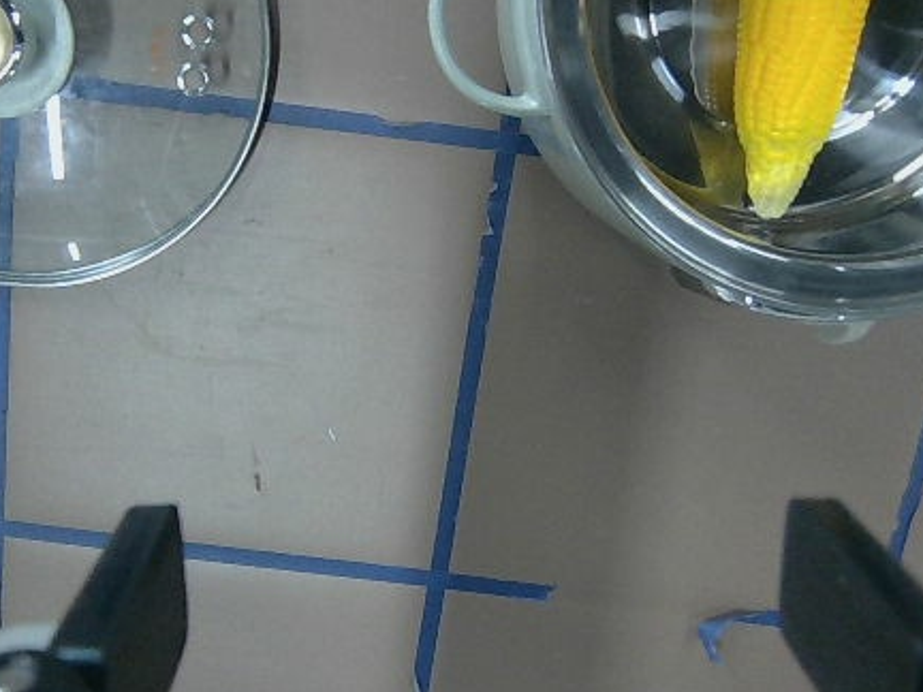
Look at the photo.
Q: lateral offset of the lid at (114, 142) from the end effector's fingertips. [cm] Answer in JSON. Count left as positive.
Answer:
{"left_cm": 16.1}
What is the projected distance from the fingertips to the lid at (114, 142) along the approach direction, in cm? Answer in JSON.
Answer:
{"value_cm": 33.4}
